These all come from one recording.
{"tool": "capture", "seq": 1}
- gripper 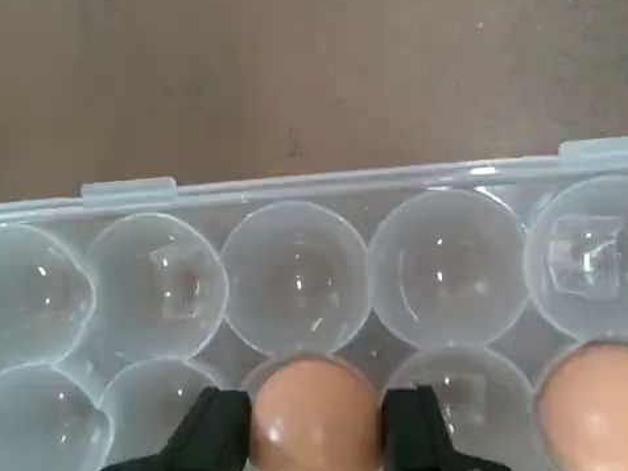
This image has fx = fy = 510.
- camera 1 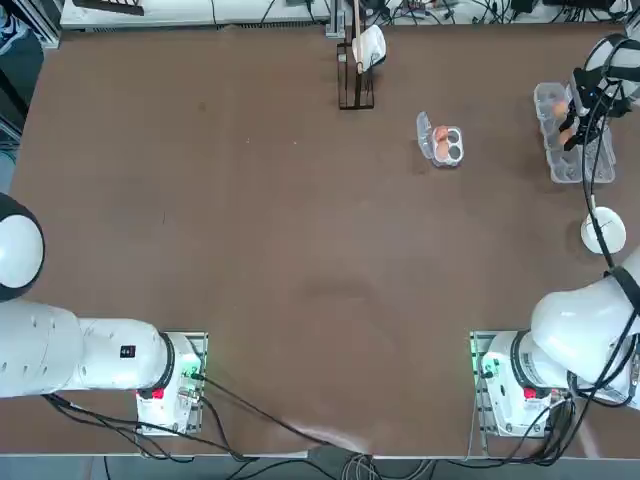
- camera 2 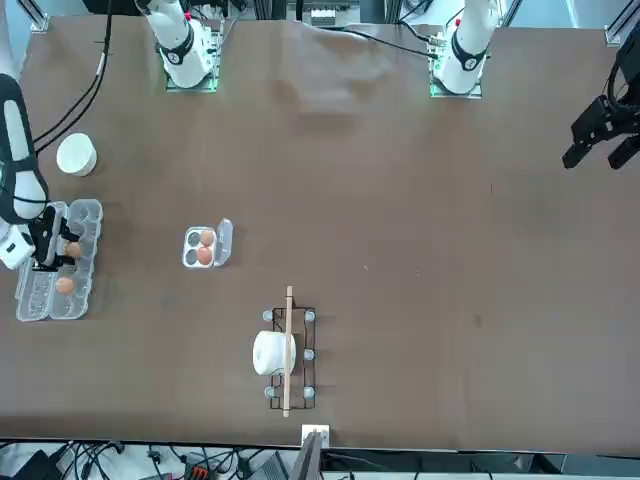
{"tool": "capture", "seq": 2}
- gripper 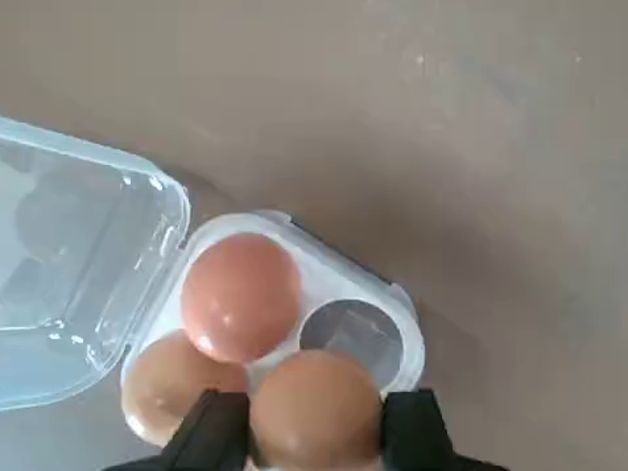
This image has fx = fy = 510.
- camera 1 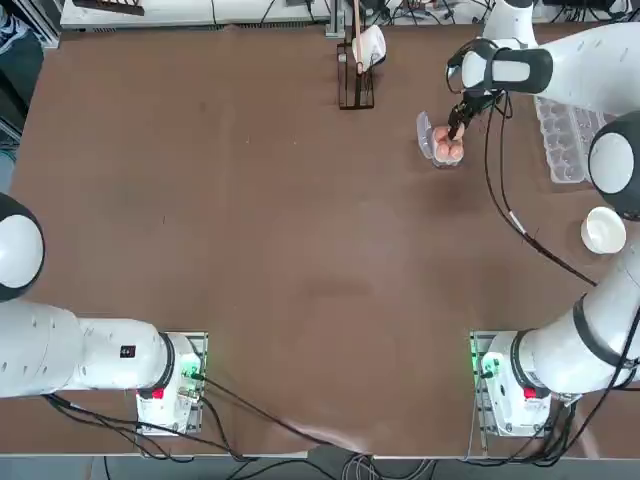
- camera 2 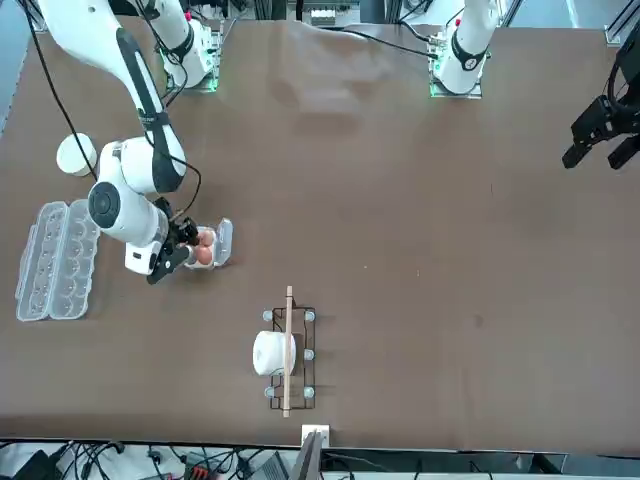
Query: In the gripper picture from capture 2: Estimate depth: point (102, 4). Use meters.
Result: Relative to the camera, point (102, 4) sits at a depth of 0.222 meters.
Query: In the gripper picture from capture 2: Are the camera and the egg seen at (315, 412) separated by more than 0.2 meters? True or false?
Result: false
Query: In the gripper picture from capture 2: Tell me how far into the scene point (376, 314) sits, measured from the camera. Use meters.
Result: Relative to the camera, point (376, 314) sits at a depth of 0.222 meters.
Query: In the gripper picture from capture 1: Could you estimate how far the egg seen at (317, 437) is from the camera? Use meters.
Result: The depth of the egg seen at (317, 437) is 0.119 meters.
